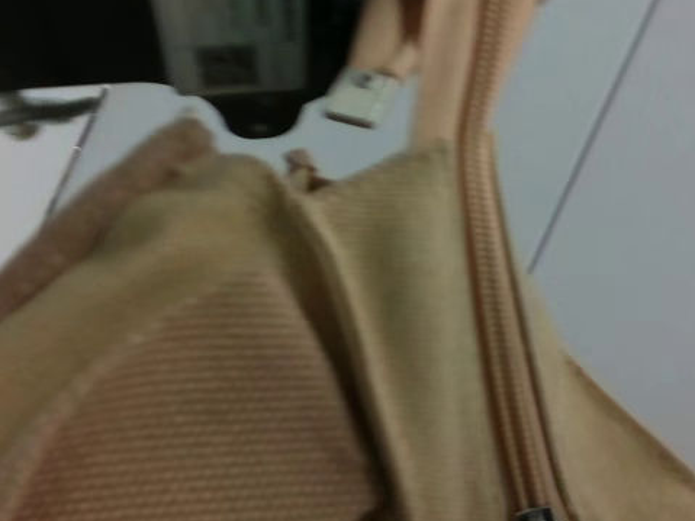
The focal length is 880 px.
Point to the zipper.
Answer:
(494, 238)

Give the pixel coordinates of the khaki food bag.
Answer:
[166, 409]

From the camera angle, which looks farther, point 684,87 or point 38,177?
point 38,177

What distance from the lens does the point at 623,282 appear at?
19.40 inches

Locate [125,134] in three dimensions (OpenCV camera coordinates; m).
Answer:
(-0.178, -0.102, 0.719)

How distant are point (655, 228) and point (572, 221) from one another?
0.05 m

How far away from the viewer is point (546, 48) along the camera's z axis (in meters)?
0.54

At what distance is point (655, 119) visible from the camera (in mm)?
501

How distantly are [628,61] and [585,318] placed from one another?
15.5cm

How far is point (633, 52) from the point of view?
513mm

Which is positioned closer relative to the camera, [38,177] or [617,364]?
[617,364]

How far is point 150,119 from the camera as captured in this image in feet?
2.33

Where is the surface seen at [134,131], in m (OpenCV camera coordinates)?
(-0.170, -0.104, 0.716)

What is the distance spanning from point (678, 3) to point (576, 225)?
142 mm

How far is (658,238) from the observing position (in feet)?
1.60

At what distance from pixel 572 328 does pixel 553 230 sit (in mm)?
60

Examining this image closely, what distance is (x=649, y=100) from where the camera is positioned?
19.86 inches

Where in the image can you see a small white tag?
[362, 97]

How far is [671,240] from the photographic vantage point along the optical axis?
1.591 ft
